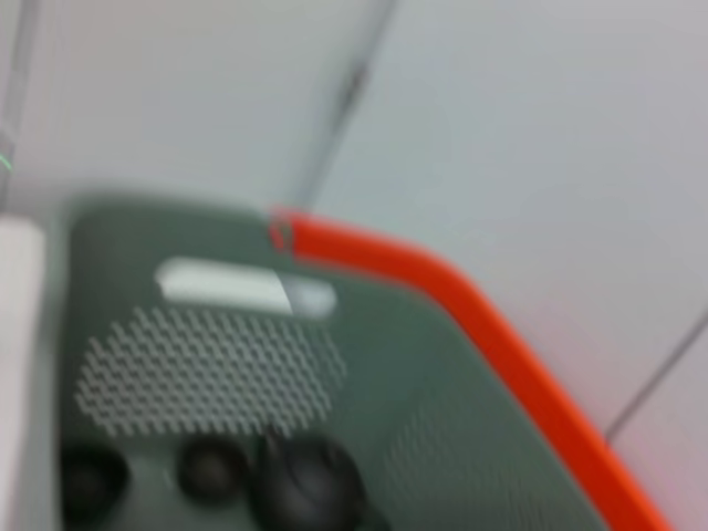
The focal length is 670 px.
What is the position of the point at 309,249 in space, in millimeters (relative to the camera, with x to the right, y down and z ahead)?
(-29, -11, 376)

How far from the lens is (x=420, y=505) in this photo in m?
0.415

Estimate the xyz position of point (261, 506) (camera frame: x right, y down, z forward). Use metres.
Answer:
(-0.063, 0.152, 0.432)

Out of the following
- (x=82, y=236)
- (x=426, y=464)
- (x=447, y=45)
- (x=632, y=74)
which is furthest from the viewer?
(x=447, y=45)

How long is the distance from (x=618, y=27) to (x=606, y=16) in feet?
0.039

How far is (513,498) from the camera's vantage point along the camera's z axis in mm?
350

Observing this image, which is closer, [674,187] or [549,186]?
[674,187]

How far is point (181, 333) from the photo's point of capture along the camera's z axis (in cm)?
39.3

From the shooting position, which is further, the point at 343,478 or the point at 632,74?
the point at 343,478

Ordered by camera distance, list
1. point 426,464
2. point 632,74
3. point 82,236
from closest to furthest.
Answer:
point 82,236 < point 632,74 < point 426,464

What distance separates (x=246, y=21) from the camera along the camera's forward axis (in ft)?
1.720

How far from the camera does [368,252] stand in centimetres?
39.3

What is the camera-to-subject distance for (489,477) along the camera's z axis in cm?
36.5

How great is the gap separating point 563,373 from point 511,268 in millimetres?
72

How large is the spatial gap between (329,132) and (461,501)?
34.5cm

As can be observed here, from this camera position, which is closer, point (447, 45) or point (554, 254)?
point (554, 254)

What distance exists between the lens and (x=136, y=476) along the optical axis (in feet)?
1.402

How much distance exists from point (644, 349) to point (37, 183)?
19.79 inches

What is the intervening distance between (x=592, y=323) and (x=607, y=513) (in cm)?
9.8

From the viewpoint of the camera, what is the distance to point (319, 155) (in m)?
0.618

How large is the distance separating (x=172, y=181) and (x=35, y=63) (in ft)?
0.481

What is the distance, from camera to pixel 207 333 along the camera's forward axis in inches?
15.80

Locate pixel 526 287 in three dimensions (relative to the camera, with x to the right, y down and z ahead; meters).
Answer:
(0.099, 0.010, 0.402)
